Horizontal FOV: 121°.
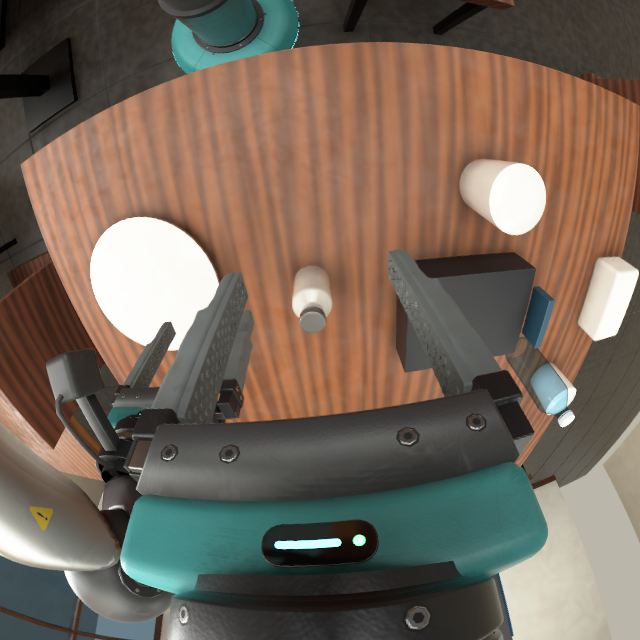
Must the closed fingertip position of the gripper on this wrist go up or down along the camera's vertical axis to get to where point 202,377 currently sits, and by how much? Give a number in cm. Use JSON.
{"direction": "down", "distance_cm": 4.5}

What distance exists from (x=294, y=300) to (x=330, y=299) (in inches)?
1.93

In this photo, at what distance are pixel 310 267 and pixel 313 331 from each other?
0.384 feet

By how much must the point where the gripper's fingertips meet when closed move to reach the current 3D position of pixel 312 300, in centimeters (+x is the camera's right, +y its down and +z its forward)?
(-0.8, 0.0, 23.4)

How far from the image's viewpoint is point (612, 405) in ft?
7.636

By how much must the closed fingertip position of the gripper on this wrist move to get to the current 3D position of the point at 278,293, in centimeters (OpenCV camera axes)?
(-6.6, -1.8, 32.9)

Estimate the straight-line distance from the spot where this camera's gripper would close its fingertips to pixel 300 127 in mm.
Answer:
299

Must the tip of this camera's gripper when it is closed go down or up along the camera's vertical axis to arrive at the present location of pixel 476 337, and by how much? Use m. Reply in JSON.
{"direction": "down", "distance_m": 0.031}

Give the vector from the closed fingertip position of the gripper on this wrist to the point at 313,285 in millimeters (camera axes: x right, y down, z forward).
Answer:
(-7, -21, 243)

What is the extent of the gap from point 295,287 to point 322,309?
0.058 m

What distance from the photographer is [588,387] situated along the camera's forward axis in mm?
2026

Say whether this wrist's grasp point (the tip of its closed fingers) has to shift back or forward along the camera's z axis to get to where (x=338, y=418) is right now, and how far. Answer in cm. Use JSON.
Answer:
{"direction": "back", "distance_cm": 10.4}

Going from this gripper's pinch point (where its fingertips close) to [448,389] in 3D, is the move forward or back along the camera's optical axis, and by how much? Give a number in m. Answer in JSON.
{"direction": "back", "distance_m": 0.076}

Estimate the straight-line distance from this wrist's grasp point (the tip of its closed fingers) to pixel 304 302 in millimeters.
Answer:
236

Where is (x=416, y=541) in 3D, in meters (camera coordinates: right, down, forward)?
(0.015, 0.035, 0.038)

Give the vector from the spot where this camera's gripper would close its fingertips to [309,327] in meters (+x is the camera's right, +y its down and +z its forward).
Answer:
(-0.011, 0.035, 0.222)

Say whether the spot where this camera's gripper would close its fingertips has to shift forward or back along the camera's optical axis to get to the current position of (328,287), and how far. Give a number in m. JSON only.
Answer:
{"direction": "forward", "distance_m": 0.266}

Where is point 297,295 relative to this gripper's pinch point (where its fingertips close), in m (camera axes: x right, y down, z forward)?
(-0.028, -0.007, 0.242)

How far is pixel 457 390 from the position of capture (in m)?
0.081

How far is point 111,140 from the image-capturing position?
12.96 inches
